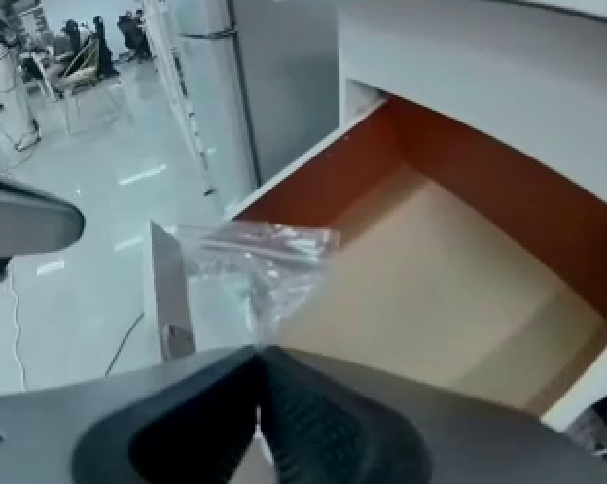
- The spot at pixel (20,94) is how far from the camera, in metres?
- Around 1.689 metres.
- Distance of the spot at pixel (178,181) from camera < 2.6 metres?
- Yes.
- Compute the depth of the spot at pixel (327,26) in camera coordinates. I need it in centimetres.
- It's about 53.7 centimetres away.
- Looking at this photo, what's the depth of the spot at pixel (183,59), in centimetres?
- About 72.0 centimetres.
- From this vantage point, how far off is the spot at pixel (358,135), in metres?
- The camera is 0.300 metres from the spot at pixel (358,135).
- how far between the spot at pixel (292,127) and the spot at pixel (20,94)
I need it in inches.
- I'd say 113.2 inches.
